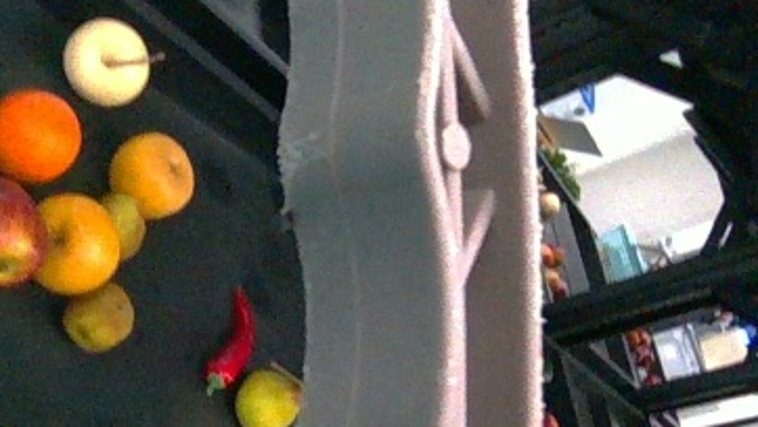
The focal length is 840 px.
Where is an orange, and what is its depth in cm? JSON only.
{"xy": [32, 130], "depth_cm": 67.2}
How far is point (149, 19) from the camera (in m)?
0.861
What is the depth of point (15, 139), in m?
0.669
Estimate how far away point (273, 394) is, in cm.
88.0
